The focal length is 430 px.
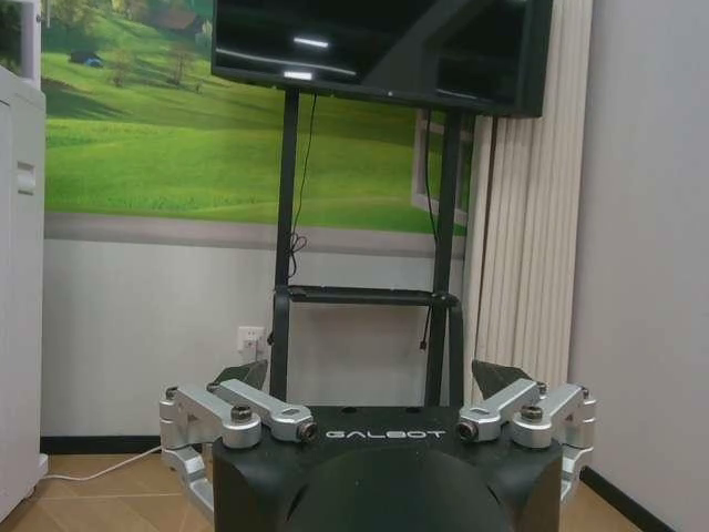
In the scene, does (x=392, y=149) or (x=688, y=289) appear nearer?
(x=688, y=289)

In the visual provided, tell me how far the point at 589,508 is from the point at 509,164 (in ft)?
3.508

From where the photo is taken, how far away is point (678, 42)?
1.149 m

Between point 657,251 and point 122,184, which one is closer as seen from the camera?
point 657,251

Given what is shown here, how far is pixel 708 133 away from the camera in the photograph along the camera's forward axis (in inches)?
41.86

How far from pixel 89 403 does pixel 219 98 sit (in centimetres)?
106.5

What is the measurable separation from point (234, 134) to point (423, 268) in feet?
2.535

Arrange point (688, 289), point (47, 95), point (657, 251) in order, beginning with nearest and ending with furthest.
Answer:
point (688, 289), point (657, 251), point (47, 95)

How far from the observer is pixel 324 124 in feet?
4.666

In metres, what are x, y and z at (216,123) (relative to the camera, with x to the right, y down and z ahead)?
(-0.419, -0.462, 1.369)

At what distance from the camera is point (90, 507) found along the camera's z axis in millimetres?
1132

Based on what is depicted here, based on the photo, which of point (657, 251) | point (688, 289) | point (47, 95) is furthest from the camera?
point (47, 95)

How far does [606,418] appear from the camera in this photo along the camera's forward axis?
1.323 meters

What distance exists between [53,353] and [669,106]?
76.50 inches

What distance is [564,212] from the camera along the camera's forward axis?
142.8 centimetres

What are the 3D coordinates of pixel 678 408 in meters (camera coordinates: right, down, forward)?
(0.850, 0.359, 1.107)

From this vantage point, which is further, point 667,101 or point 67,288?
point 67,288

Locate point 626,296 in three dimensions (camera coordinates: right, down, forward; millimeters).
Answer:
(827, 81, 1281)

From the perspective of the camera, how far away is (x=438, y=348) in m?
1.422

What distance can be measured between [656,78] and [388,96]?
2.487 ft

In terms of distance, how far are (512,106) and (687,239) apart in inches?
23.18

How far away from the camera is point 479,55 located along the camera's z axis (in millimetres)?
1248

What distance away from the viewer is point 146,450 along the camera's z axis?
140.8cm
